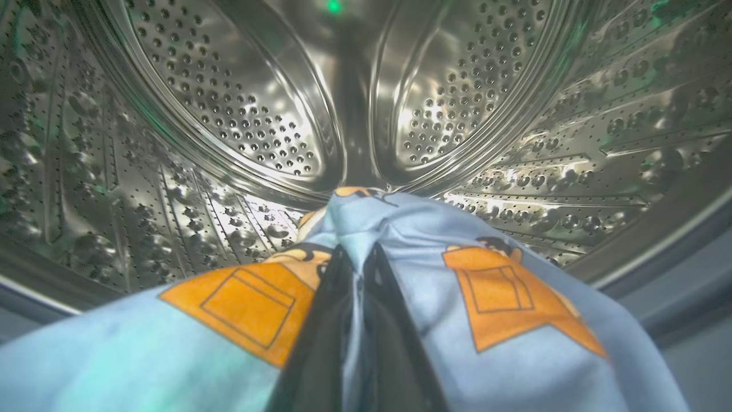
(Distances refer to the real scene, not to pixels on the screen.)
The distance from the spot at pixel (544, 70) to the spot at pixel (408, 167) is 191 millimeters.
The range from the camera to the spot at pixel (408, 167) is 394 millimeters.
The distance from the camera to the spot at pixel (568, 162) is 274 millimeters.
In camera coordinates, the spot at pixel (544, 70) has a depth of 307 millimeters.
Between the spot at pixel (500, 143) and the spot at pixel (649, 64), the nearer to the camera turns out to be the spot at pixel (649, 64).
The distance between the lens and the spot at pixel (548, 139) is 302 millimeters.
The real-world distance between the spot at pixel (548, 139) and the spot at pixel (568, 162) is approximately 39 millimeters.
The 3D distance between the spot at pixel (649, 64) and the spot at pixel (500, 143) comes to 152 millimeters.
